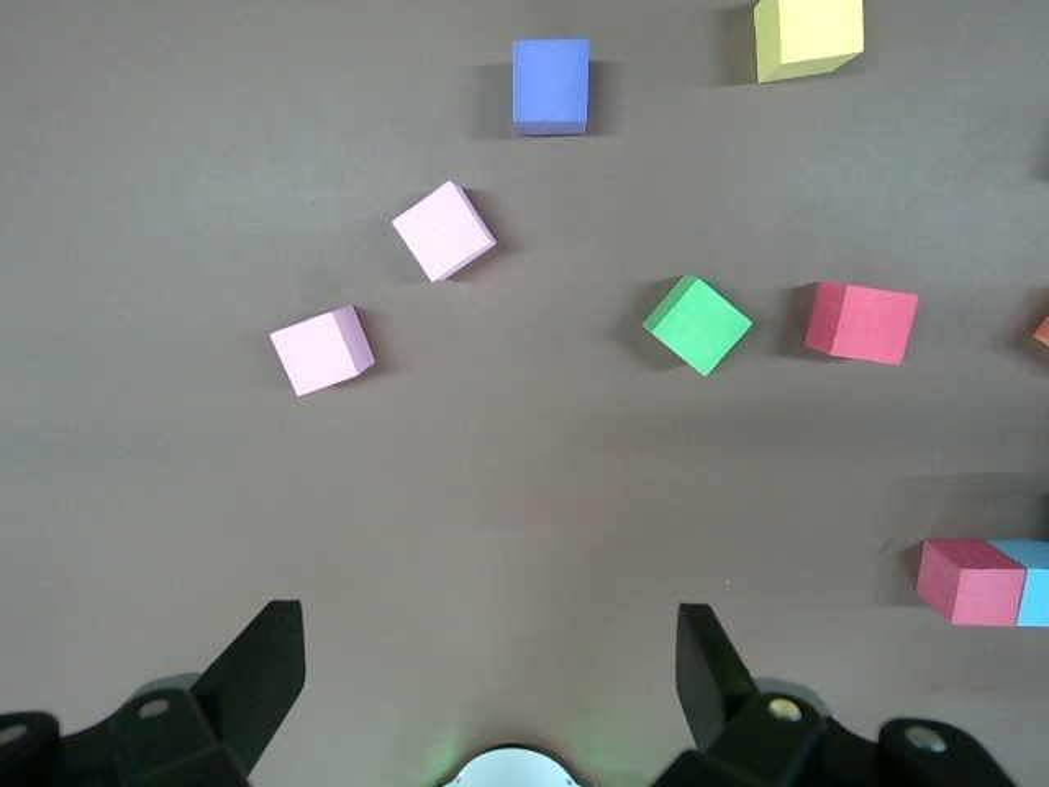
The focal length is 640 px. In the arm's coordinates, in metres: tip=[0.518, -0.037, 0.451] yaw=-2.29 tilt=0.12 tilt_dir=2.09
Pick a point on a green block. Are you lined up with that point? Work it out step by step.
Green block: pixel (695, 325)
Going straight down, the gripper lands at: (537, 371)
Error right in the image ≈ 0.137 m
Error up in the image ≈ 0.047 m
Image right, in the arm's axes = (cos(yaw), sin(yaw)) = (cos(-2.29), sin(-2.29)) = (-0.659, -0.752)
Image up, in the arm's axes = (-sin(yaw), cos(yaw)) = (0.752, -0.659)
Move = error right * image right + error up * image up = 0.137 * (-0.659, -0.752) + 0.047 * (0.752, -0.659) = (-0.055, -0.134) m
Goal = tip + move = (0.518, -0.037) + (-0.055, -0.134) = (0.463, -0.171) m
Distance to move = sqrt((-0.055)^2 + (-0.134)^2) = 0.145 m
Lined up (within 0.02 m)? 0.145 >= 0.02, so no
